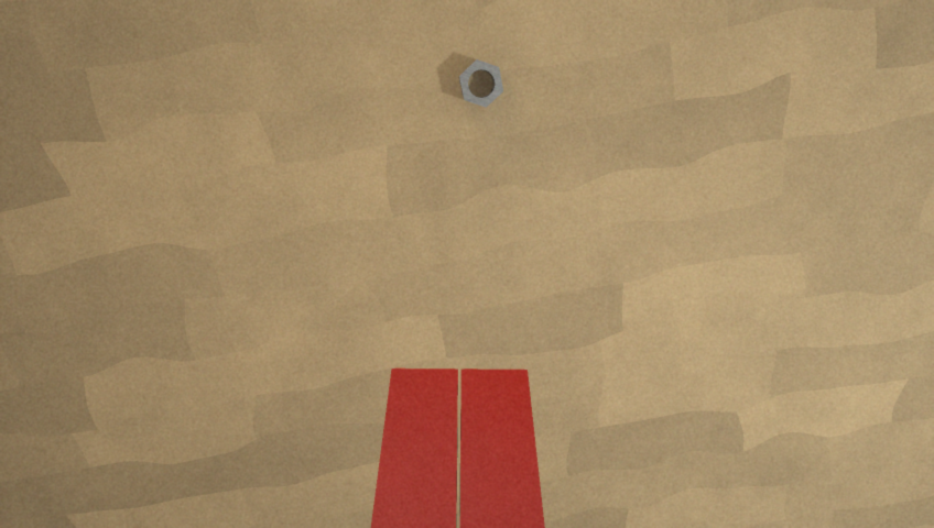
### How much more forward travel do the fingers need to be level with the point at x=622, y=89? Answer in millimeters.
approximately 191 millimetres

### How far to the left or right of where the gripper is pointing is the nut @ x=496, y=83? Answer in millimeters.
16 millimetres to the right

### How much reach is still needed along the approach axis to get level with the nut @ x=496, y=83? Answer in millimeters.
approximately 180 millimetres

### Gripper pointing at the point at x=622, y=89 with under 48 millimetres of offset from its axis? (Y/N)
N

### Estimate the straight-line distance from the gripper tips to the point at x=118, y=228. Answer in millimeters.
approximately 244 millimetres

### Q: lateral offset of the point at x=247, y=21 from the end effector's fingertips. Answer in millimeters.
100 millimetres to the left

